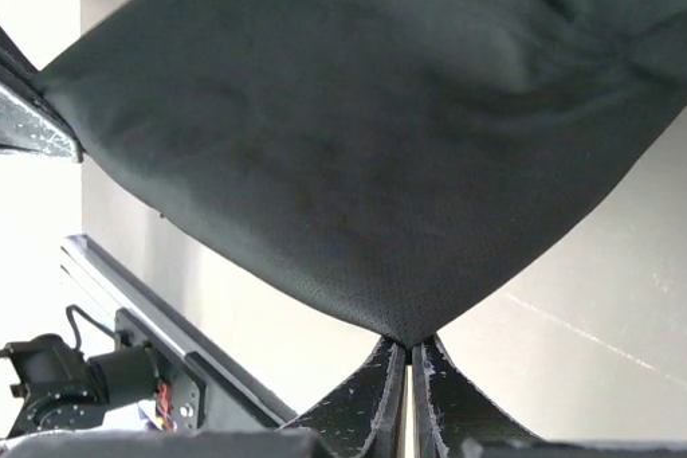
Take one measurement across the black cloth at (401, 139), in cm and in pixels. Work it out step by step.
Real span ≈ 23.6 cm
Edges: (81, 139), (655, 139)
Span in pixels = 655 - 81 = 574 px
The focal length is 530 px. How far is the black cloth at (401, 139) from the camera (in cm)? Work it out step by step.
Depth = focal length · real span / span in pixels = 530 · 23.6 / 574 = 21.8 cm
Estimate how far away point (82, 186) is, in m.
0.69
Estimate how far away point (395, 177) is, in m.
0.18
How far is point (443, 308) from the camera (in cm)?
13.5
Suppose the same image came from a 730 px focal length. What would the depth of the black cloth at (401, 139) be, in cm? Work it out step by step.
Depth = focal length · real span / span in pixels = 730 · 23.6 / 574 = 30.0 cm
